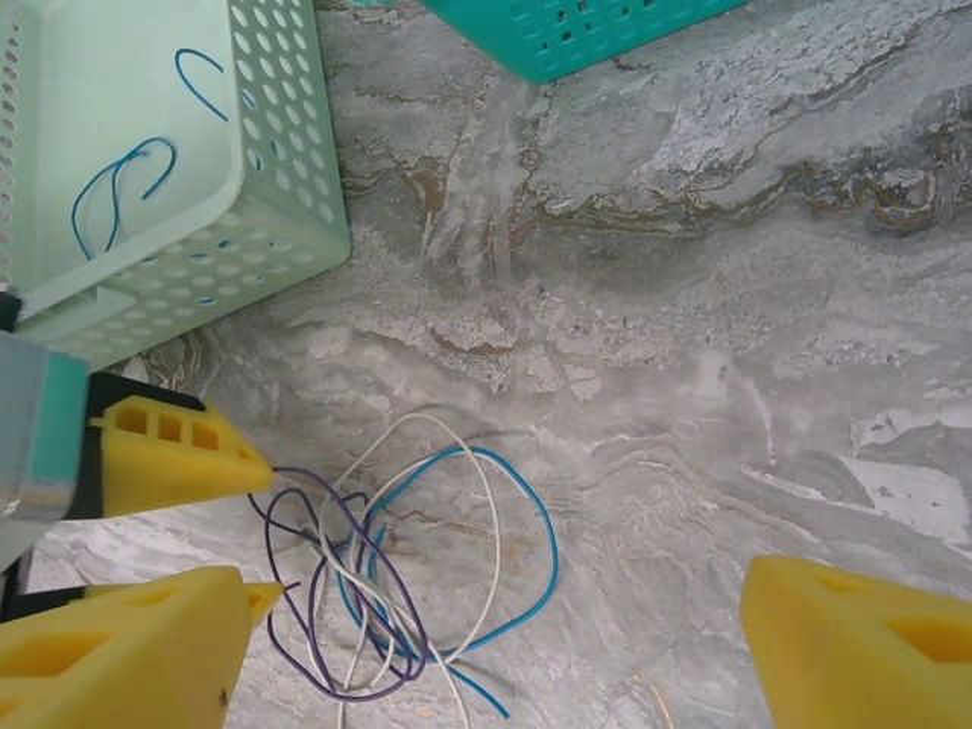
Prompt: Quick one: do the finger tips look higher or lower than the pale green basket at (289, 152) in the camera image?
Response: lower

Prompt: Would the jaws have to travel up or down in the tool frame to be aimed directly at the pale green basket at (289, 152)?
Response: up

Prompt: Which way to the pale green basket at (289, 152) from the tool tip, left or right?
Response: left

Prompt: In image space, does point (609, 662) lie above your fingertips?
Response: no

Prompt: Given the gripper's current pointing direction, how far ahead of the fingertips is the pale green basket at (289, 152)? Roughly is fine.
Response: 20 cm

